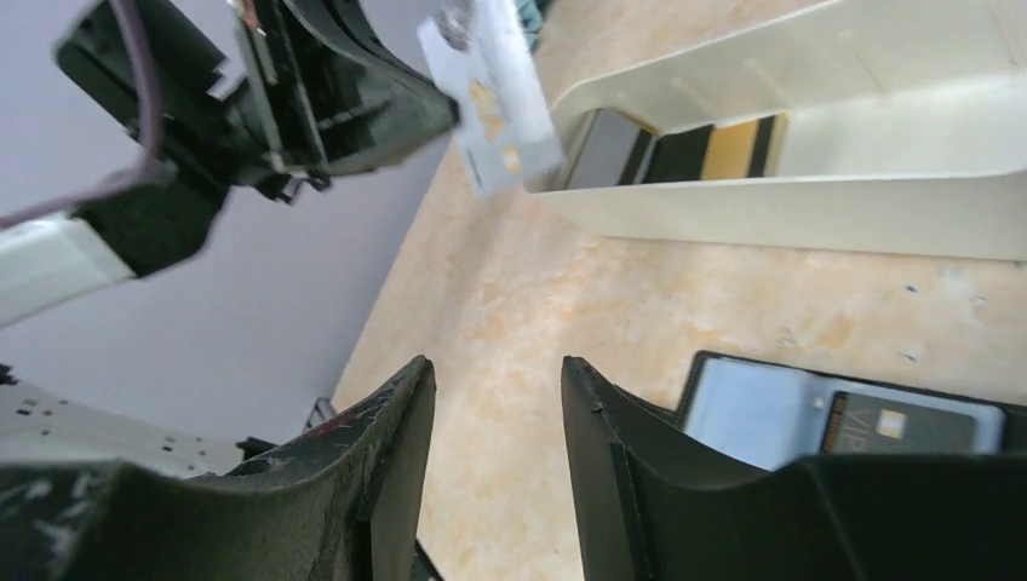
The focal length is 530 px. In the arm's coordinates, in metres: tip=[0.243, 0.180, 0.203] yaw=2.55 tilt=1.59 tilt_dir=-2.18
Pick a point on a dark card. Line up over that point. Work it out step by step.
Dark card: at (902, 424)
Spot straight below the gripper: (808, 514)
Error right in the image ≈ 0.055 m
Error up in the image ≈ 0.021 m
Image right, in the arm's axes = (cos(yaw), sin(yaw)) = (cos(2.55), sin(2.55)) = (-0.830, 0.558)
Image up, in the arm's axes = (-sin(yaw), cos(yaw)) = (-0.558, -0.830)
Move = error right * image right + error up * image up = 0.055 * (-0.830, 0.558) + 0.021 * (-0.558, -0.830) = (-0.057, 0.013) m
New position = tip + move = (0.243, 0.180) + (-0.057, 0.013) = (0.186, 0.193) m
Distance to move = sqrt((-0.057)^2 + 0.013^2) = 0.058 m
Already lined up (within 0.02 m)? 0.058 >= 0.02, so no
